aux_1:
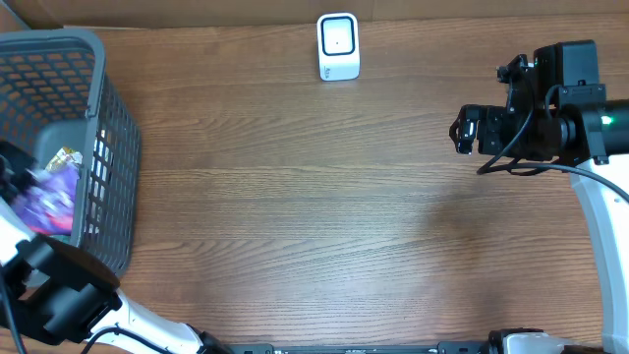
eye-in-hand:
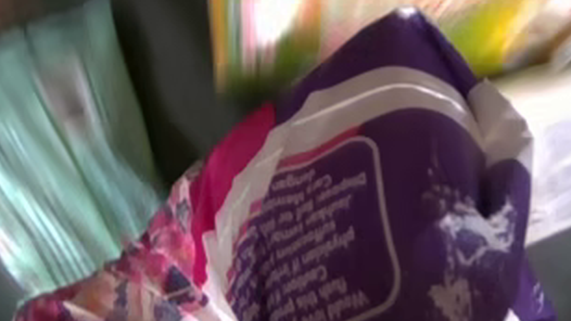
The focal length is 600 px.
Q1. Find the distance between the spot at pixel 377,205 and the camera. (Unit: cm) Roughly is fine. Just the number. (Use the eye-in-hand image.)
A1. 8

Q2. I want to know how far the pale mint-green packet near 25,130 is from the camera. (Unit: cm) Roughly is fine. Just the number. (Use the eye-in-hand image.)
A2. 22

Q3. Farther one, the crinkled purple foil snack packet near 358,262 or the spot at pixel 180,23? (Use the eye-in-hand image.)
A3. spot at pixel 180,23

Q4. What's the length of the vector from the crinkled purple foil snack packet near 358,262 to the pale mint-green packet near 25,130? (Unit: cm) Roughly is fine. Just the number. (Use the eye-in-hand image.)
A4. 18

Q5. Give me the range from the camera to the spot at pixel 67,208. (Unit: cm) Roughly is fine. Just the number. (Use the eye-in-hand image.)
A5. 23

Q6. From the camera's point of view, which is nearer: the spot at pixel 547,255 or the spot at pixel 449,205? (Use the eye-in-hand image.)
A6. spot at pixel 449,205

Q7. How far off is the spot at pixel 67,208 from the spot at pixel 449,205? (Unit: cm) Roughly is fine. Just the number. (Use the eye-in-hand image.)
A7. 19

